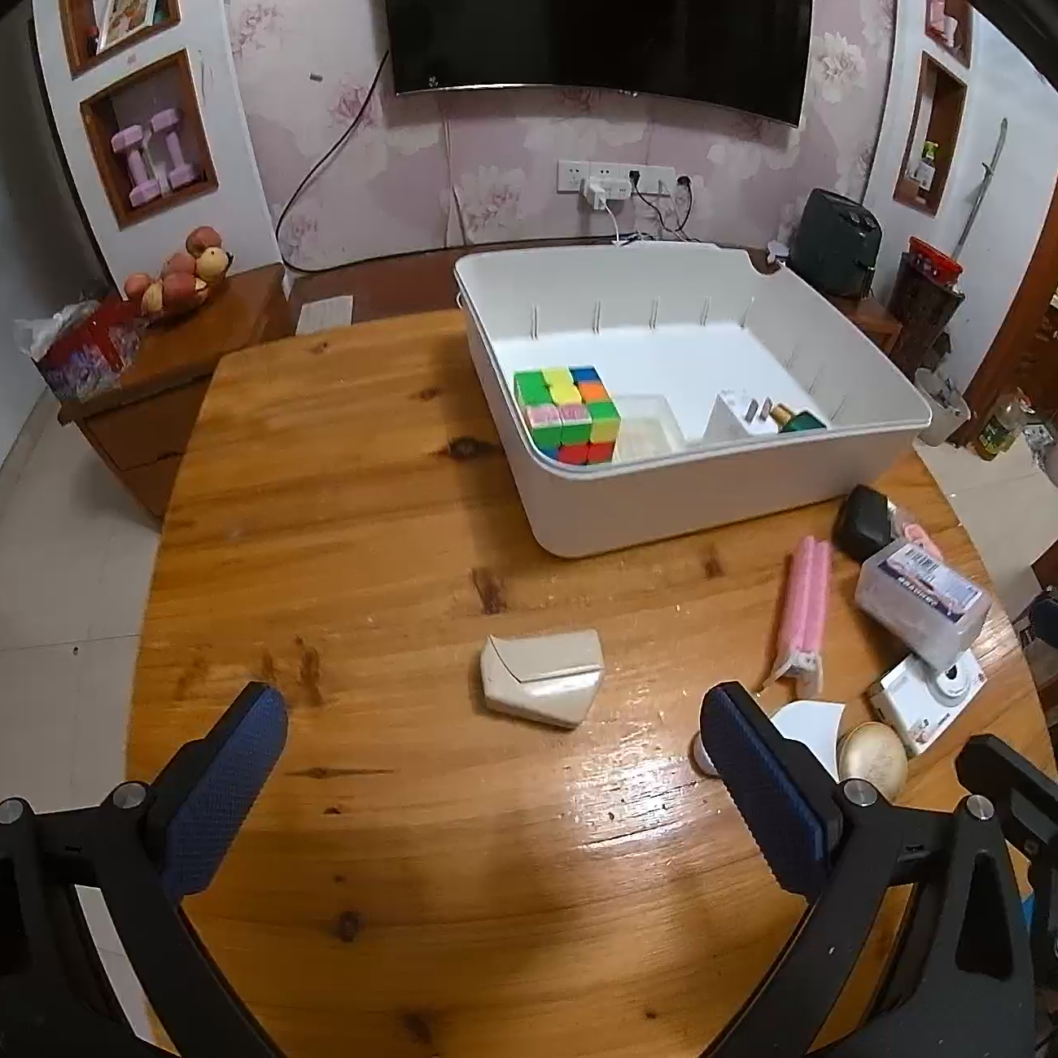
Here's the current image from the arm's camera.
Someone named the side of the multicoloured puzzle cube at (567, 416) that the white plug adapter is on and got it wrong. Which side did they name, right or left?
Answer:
Left.
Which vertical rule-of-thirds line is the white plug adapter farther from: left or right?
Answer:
Left.
